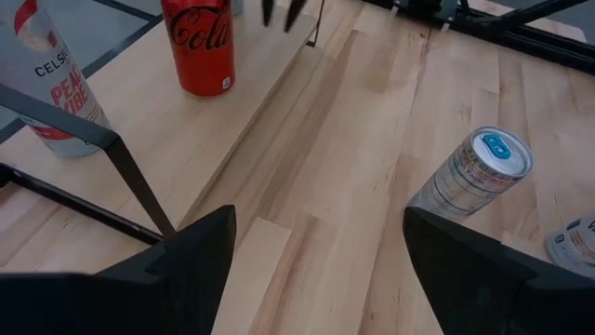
Operator: Which side of the image centre has room free of the red bull can at pixel column 488, row 163, left or right?
Robot: left
Operator: Is the red bull can at pixel column 488, row 163 inside a full-height crop that spans from the image's left edge to the gripper?
Robot: no
Operator: With a dark bar growing down from the image's top, would the red bull can at pixel column 488, row 163 stay uncovered longer than the white can at pixel column 569, row 242?
Robot: no
Operator: Treated as a south-up map, would the red bull can at pixel column 488, row 163 lie to the south of the white can at pixel column 569, row 242?
Robot: yes
